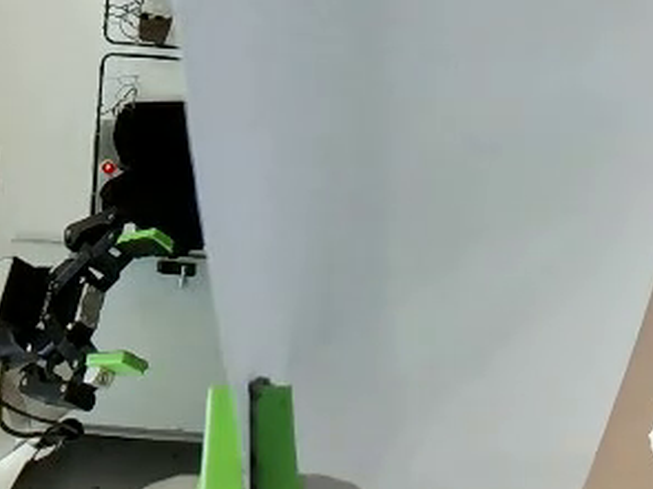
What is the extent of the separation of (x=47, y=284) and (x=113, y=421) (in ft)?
15.63

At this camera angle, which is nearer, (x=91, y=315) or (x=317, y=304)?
(x=317, y=304)

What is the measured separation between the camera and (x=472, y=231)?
15.9 cm

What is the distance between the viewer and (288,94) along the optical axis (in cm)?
12.5

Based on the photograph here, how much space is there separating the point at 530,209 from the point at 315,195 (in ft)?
0.18

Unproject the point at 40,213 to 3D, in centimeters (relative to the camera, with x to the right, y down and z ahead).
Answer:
(-164.4, -16.8, 441.4)

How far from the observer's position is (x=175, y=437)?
511.3 centimetres

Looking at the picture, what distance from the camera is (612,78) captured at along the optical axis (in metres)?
0.16

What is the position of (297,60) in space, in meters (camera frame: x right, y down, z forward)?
(-0.004, -0.029, 0.124)

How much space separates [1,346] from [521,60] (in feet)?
1.71

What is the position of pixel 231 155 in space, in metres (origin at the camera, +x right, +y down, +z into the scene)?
(-0.015, -0.014, 0.124)

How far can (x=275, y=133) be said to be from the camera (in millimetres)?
127

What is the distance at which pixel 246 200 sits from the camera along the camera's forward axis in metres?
0.13

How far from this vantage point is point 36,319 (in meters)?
0.57

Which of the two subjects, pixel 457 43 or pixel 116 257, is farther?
pixel 116 257

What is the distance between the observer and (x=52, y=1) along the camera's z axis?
3.98 meters

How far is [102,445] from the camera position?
5020 millimetres

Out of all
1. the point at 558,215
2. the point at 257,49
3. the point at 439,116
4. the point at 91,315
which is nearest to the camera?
the point at 257,49

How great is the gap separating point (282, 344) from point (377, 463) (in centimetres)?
4.7

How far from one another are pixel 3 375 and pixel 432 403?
51.3 cm

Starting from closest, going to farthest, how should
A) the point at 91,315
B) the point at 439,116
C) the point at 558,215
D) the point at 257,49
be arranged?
the point at 257,49, the point at 439,116, the point at 558,215, the point at 91,315

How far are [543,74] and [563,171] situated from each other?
0.078ft
